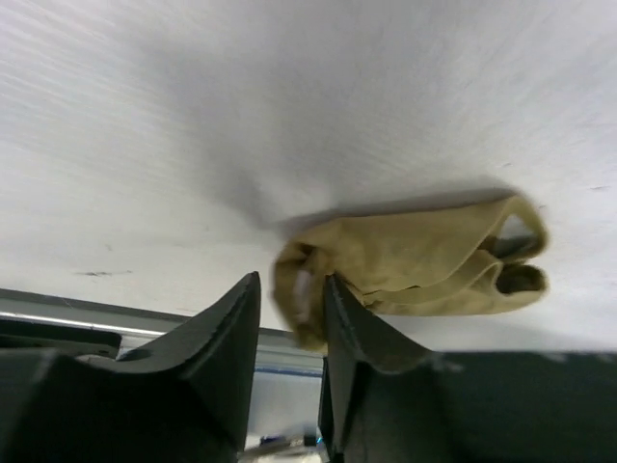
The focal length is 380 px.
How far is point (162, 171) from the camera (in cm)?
13.0
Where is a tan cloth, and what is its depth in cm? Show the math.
Location: (448, 260)
Endpoints: (274, 297), (547, 237)
Span in the image = √((547 − 274)² + (297 − 237)²) = 280 px
Real span ≈ 12.2 cm
Distance = focal length × real span ÷ span in the image = 380 × 12.2 ÷ 280 = 16.6 cm
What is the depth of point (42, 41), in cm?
9.1
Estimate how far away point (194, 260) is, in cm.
18.2
